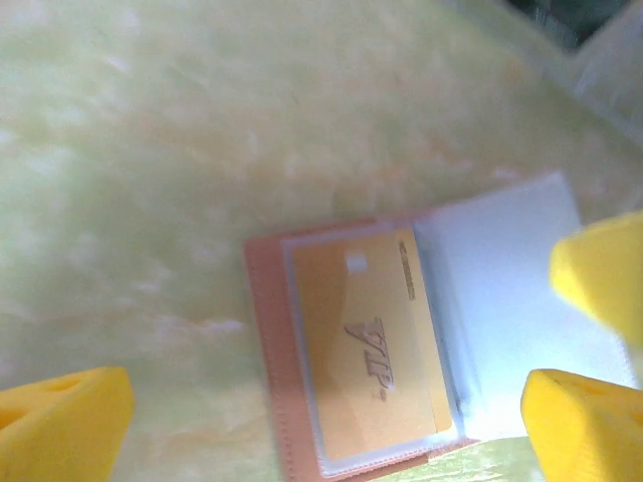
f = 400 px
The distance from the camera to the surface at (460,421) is 6.5 inches.
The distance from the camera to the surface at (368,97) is 7.5 inches.
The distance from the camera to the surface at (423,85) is 7.8 inches.
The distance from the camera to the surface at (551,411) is 3.2 inches.
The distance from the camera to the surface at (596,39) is 8.0 inches.
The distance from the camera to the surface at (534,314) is 6.9 inches.
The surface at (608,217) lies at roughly 8.0 inches from the camera.
